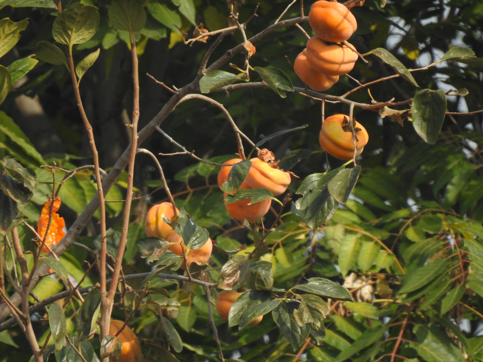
### In the real world, how wide is the orange persimmon @ (x=53, y=226)?
Options: 0.010 meters | 0.041 meters | 0.020 meters | 0.005 meters
0.041 meters

### how long is the thing, the orange persimmon @ (x=53, y=226)
Options: 0.081 meters | 0.038 meters | 0.172 meters | 0.018 meters
0.081 meters

### I'm curious how wide the thin twig @ (x=161, y=177) is. I need it in m.
0.005 meters

